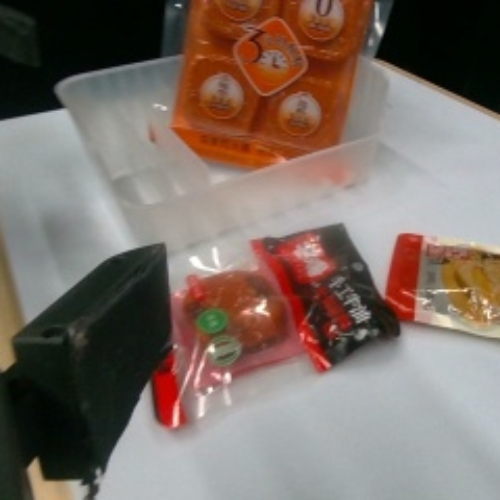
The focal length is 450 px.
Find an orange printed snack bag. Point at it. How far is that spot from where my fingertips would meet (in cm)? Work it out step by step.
Where the fingertips would meet: pixel (341, 275), depth: about 11.2 cm
Orange printed snack bag: pixel (271, 48), depth: about 37.3 cm
Ahead = object depth - fingertip depth = 37.3 - 11.2 = 26.1 cm
Right of the fingertips: about -3.6 cm
Down from the fingertips: about -17.2 cm
Distance = sqrt(ahead^2 + right^2 + down^2) = sqrt(26.1^2 + (-3.6)^2 + (-17.2)^2) = 31.5 cm
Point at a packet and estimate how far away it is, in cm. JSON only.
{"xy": [461, 286], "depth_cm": 29.4}
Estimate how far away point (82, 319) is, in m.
0.066
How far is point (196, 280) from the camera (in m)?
0.288
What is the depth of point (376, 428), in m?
0.237
